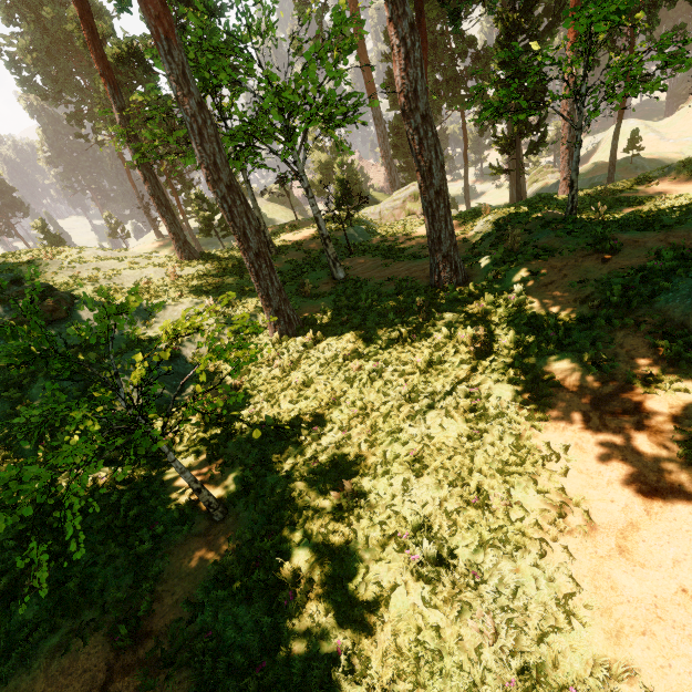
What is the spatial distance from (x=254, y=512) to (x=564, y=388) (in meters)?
6.99

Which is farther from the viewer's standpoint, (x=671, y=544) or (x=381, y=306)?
(x=381, y=306)

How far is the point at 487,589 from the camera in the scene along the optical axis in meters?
4.97

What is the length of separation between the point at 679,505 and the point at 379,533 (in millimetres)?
4428

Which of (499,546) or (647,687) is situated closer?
(647,687)

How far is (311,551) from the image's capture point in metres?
6.16

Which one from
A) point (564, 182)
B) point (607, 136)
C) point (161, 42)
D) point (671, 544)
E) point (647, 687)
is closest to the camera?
point (647, 687)

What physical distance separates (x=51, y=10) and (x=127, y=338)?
49.7m

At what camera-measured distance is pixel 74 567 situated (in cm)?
673

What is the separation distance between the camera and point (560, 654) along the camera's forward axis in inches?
164

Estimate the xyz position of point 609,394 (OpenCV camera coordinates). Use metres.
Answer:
(5.22, 0.97, 7.00)

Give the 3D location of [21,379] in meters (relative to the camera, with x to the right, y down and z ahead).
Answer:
(-10.29, 1.06, 11.25)

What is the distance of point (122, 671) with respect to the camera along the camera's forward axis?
545 centimetres

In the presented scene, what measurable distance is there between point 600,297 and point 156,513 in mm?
12187

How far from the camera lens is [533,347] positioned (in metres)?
8.73

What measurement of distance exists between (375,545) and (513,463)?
2879 millimetres

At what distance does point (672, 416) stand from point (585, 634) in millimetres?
4053

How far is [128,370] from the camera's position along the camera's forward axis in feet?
38.6

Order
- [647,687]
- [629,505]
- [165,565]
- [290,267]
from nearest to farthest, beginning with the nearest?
[647,687] → [629,505] → [165,565] → [290,267]

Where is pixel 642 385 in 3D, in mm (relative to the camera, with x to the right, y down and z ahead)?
(5740, 771, 6835)

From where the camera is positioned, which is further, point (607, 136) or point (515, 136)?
point (607, 136)

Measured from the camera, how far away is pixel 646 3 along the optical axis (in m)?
25.9

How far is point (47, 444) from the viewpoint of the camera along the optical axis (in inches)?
369
